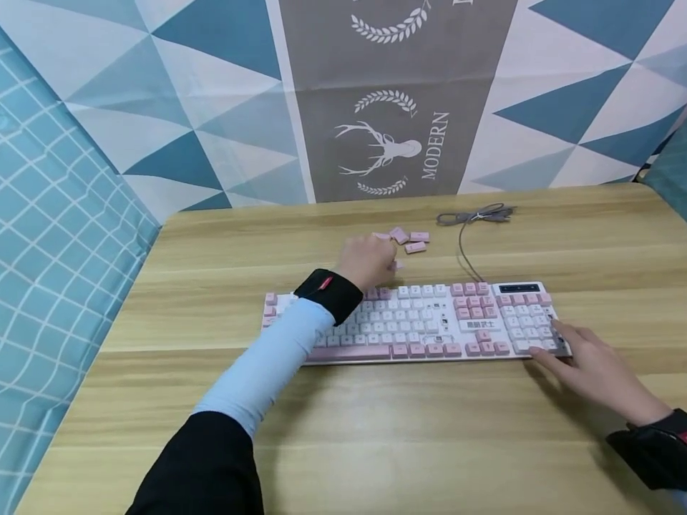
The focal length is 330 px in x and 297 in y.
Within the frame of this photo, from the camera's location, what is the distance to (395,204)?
2.294 ft

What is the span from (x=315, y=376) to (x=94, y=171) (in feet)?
1.770

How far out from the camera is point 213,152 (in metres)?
0.610

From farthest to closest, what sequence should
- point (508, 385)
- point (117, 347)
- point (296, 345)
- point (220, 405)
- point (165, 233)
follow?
point (165, 233) → point (117, 347) → point (508, 385) → point (296, 345) → point (220, 405)

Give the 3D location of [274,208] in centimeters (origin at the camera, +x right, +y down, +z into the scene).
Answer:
(-15.2, -11.8, 72.6)

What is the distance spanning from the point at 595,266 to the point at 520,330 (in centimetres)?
20.3

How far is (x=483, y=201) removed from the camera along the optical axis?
26.76 inches

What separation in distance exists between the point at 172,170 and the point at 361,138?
366mm

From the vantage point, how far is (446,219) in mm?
634

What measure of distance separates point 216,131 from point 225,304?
33.6 centimetres

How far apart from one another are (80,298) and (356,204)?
0.524 meters

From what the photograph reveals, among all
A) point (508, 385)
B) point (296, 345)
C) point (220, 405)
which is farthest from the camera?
point (508, 385)

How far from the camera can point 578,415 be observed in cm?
41.3

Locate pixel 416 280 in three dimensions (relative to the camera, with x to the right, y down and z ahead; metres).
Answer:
(0.124, 0.043, 0.565)

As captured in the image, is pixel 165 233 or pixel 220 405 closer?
pixel 220 405

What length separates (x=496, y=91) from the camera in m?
0.516

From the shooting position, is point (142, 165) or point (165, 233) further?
point (165, 233)

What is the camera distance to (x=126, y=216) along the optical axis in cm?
63.2

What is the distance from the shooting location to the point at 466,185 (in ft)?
2.228

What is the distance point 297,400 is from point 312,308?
175 mm

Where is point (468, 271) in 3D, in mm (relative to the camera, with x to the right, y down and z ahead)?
(211, 26, 567)

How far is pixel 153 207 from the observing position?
2.307 feet
